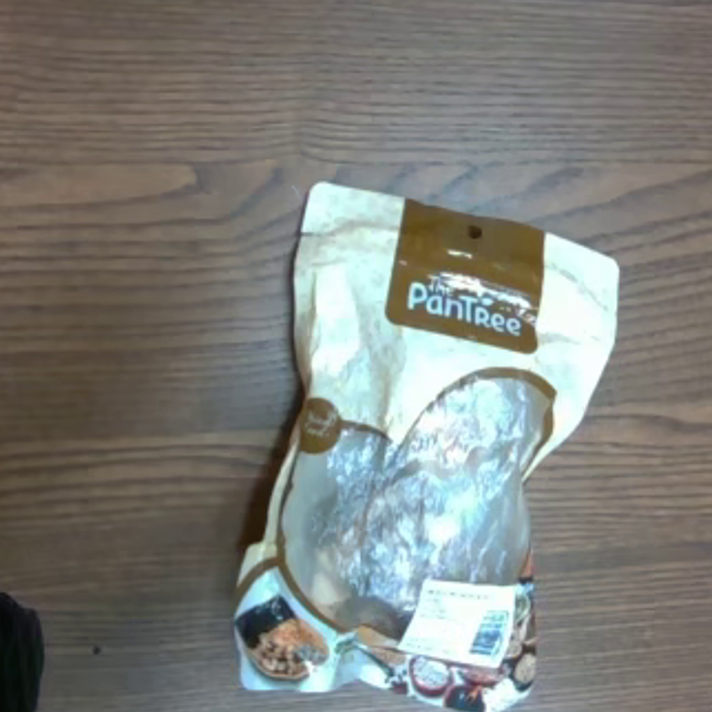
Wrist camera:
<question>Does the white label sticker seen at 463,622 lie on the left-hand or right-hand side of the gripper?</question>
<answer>right</answer>
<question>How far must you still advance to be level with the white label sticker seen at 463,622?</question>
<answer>16.6 centimetres</answer>
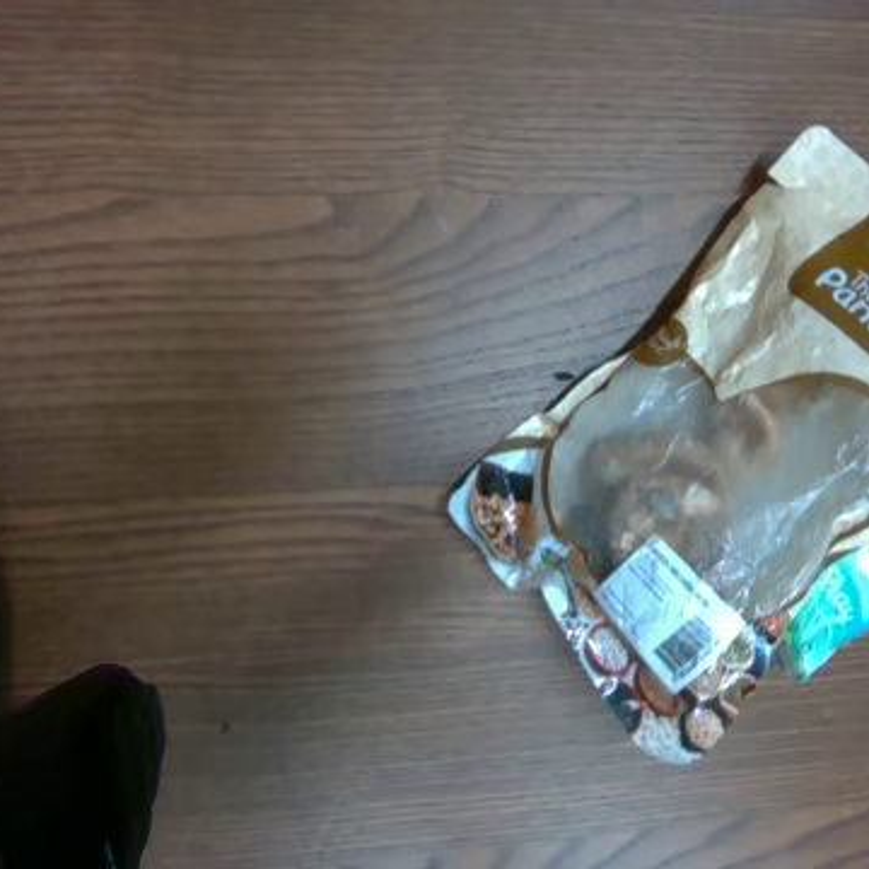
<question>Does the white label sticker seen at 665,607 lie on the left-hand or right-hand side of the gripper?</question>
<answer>right</answer>
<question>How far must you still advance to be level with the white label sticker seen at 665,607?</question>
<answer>16.5 centimetres</answer>
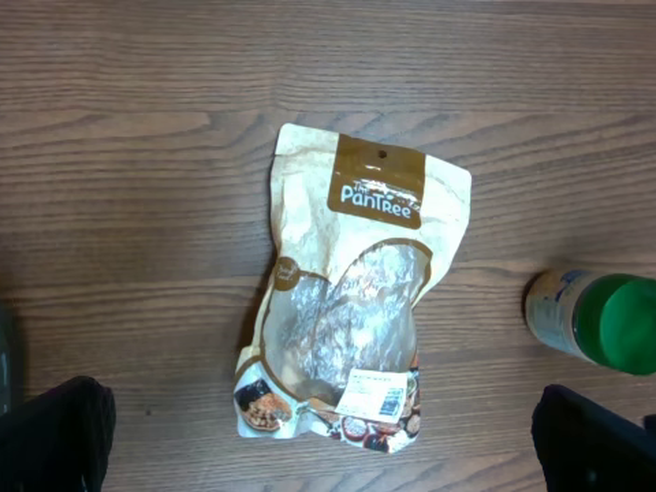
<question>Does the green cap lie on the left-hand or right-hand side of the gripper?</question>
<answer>right</answer>
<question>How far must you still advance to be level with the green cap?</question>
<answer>16.2 centimetres</answer>
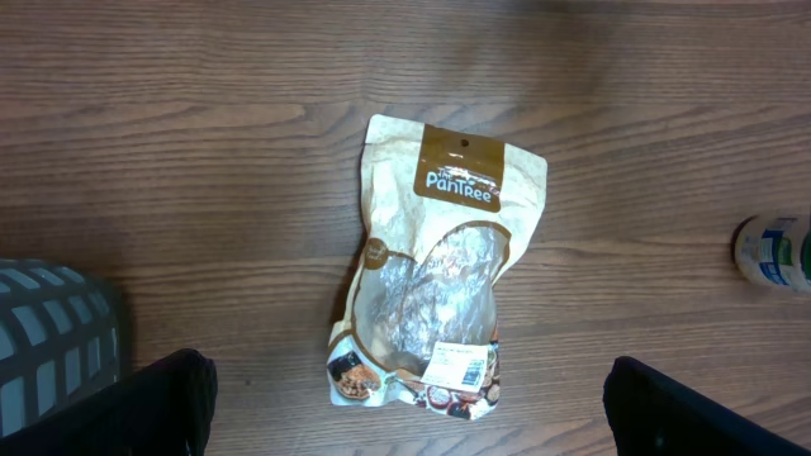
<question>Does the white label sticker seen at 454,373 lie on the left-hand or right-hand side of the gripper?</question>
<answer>right</answer>
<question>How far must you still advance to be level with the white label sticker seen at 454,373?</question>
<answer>16.1 centimetres</answer>
